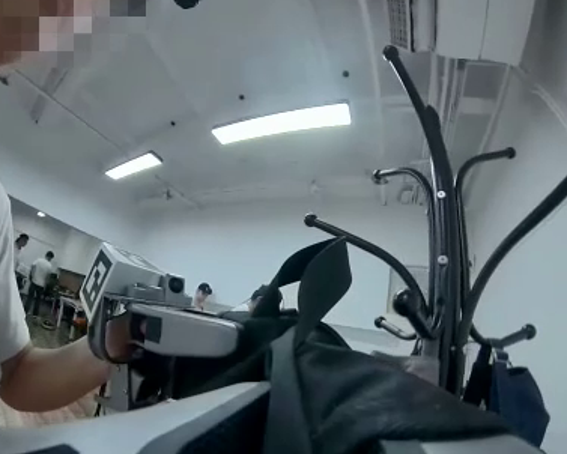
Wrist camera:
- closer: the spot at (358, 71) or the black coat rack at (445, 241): black coat rack at (445, 241)
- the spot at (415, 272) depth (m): 2.26
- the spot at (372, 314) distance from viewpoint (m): 2.21
